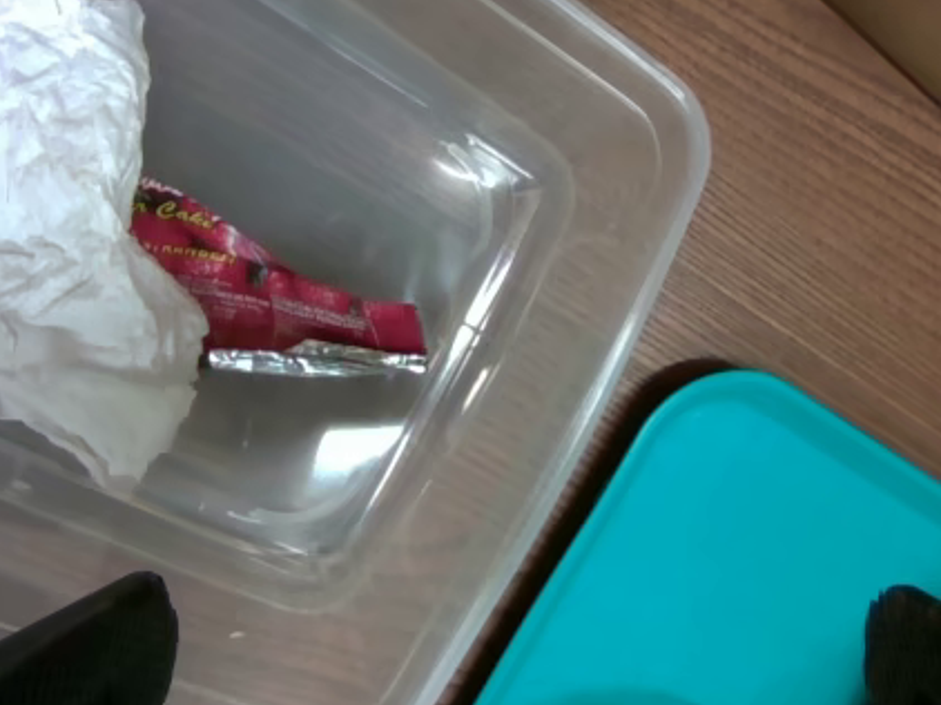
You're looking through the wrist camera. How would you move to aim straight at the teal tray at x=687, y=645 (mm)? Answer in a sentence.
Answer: Relative to where the gripper currently aims, the teal tray lies 71 mm to the right and 176 mm down.
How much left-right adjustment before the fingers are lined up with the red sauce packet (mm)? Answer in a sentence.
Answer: With respect to the gripper tips, the lateral displacement of the red sauce packet is 68 mm to the left.
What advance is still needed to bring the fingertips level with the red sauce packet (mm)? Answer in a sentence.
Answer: The approach depth from the fingertips to the red sauce packet is about 128 mm.
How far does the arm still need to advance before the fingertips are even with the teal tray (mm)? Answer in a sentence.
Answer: To be level with the teal tray, the gripper must still advance 154 mm.
